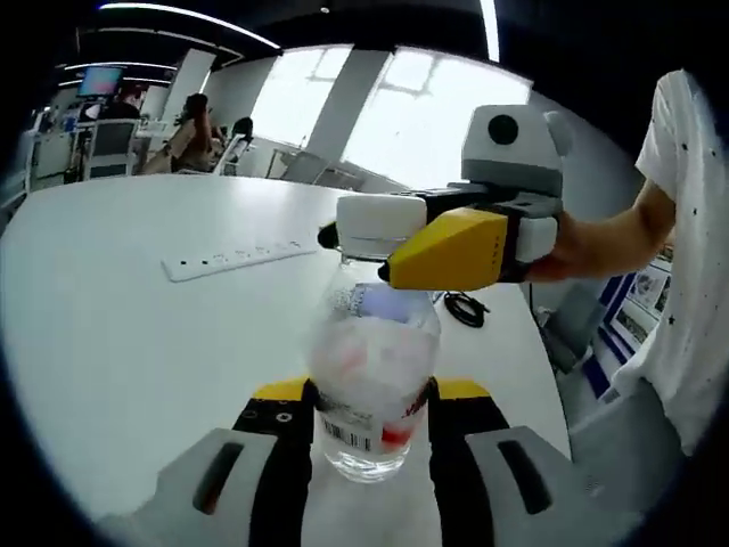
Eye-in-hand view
distance camera to the spot at pixel column 406, row 75: 7.1 ft
the spot at pixel column 419, row 87 camera depth: 7.0 ft
Distance (the spot at pixel column 363, row 94, the spot at pixel column 362, row 447): 10.6 ft
depth reading for the spot at pixel column 363, row 94: 7.8 ft
sensor-to-spot at pixel column 362, row 447 distance: 0.3 ft
distance from camera to the spot at pixel column 295, row 326: 0.9 ft
the spot at pixel column 407, row 381 camera range: 0.3 ft
